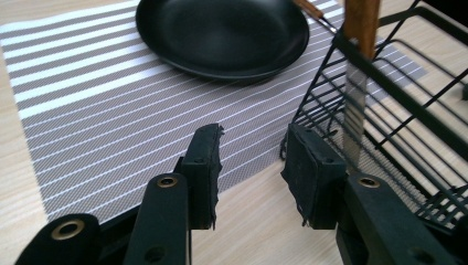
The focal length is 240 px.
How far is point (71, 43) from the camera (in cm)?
27.9
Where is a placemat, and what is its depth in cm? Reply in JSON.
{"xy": [114, 109], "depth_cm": 23.6}
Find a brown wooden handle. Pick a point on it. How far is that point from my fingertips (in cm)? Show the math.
Where the fingertips would meet: pixel (254, 148), depth: about 11.4 cm
Brown wooden handle: pixel (361, 10), depth: about 10.5 cm
Ahead = object depth - fingertip depth = 10.5 - 11.4 = -0.9 cm
Right of the fingertips: about 4.7 cm
Down from the fingertips: about -6.1 cm
Straight-line distance = sqrt(ahead^2 + right^2 + down^2) = sqrt((-0.9)^2 + 4.7^2 + (-6.1)^2) = 7.8 cm
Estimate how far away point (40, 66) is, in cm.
25.5
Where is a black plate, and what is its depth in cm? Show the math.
Pixel: (231, 40)
Opposite edges: (144, 39), (307, 39)
Size in pixels = 307 - 144 = 163 px
Physical size: about 18.9 cm
Distance from the camera = focal length * physical size / size in pixels = 240 * 18.9 / 163 = 27.8 cm
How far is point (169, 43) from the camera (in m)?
0.28
